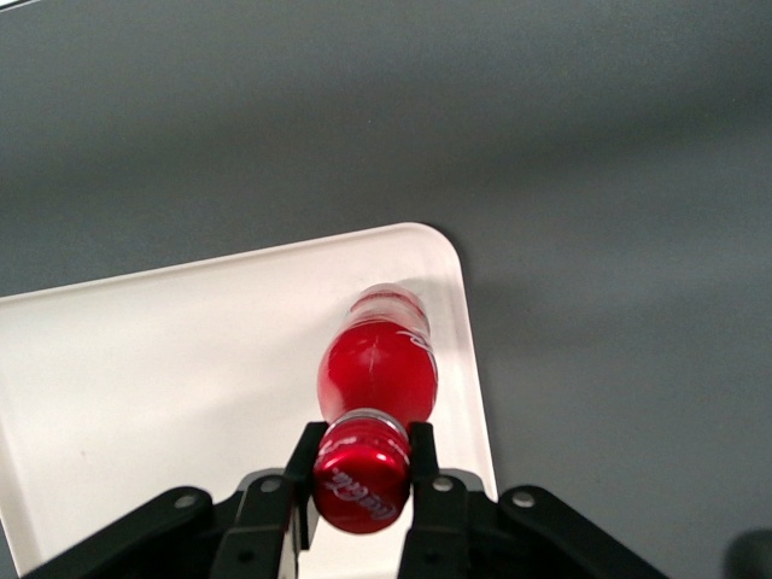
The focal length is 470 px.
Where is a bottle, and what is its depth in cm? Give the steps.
Pixel: (376, 386)
Edge pixels: (320, 406), (431, 410)
Span in the image = sqrt((431 - 320)^2 + (410 - 406)^2) = 111 px
Actual span: about 4.2 cm
Depth = focal length * actual span / span in the image = 470 * 4.2 / 111 = 17.8 cm
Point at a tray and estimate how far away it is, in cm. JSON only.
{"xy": [148, 382], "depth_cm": 33.6}
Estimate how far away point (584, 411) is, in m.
0.327
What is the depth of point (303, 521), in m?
0.118
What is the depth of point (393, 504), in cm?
12.1
